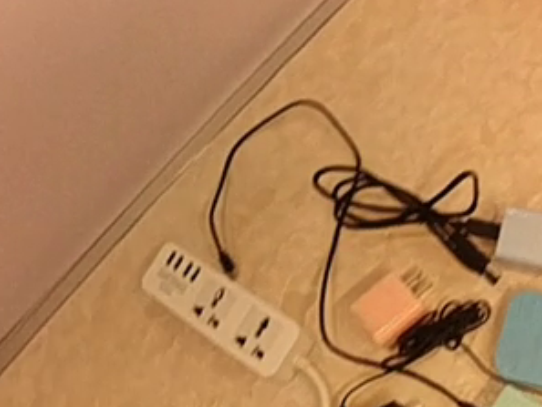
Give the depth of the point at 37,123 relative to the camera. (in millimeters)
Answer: Around 537 mm.
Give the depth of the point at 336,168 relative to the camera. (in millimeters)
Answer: Around 557 mm.
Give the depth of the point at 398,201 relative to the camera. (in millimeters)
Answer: Around 484 mm.
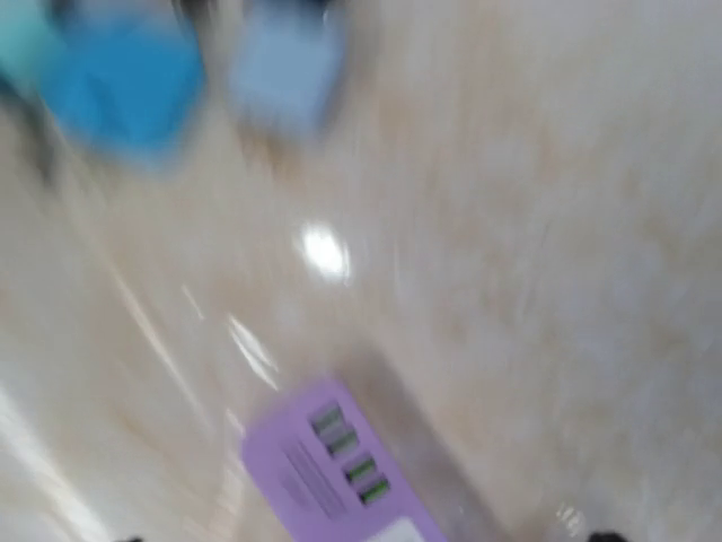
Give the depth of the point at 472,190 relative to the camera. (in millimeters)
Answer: Around 263 mm.
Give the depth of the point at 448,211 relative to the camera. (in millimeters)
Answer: Around 261 mm.
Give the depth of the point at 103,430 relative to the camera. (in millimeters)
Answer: Around 244 mm.
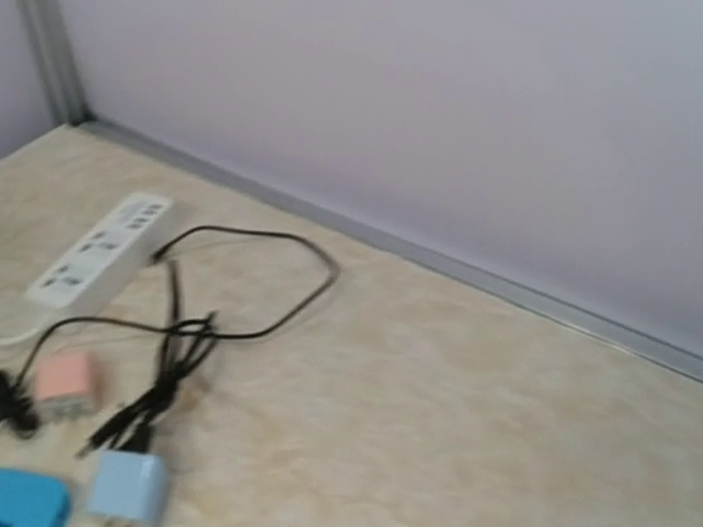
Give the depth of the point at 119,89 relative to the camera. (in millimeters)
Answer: Around 821 mm.
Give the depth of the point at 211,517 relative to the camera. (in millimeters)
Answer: Around 436 mm.
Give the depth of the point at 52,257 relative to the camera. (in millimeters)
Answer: Around 649 mm.
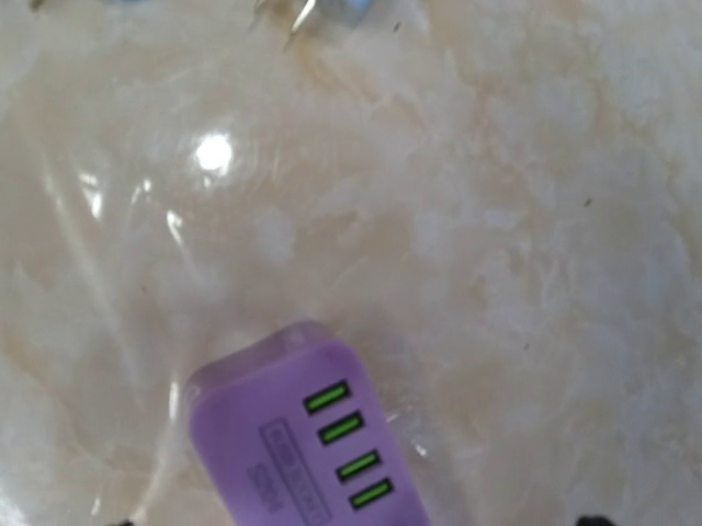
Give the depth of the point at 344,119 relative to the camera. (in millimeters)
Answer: Around 177 mm.
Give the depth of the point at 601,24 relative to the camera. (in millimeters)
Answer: Around 207 mm.
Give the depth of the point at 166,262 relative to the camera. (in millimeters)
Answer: Around 162 mm.
